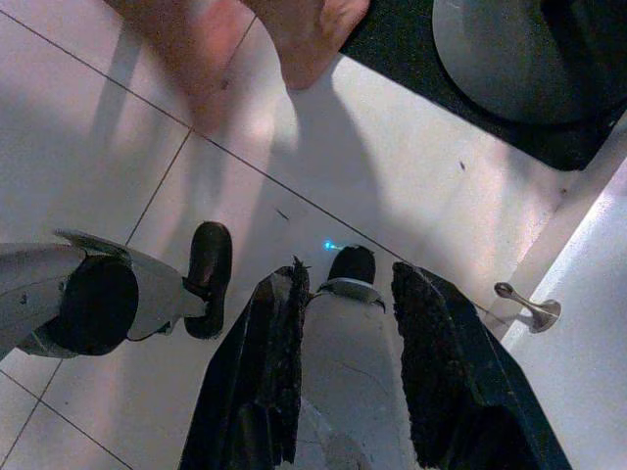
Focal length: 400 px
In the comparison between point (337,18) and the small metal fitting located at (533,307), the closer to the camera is the small metal fitting located at (533,307).
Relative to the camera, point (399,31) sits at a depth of 65.4 cm.
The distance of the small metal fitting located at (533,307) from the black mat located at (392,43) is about 45.9 cm.
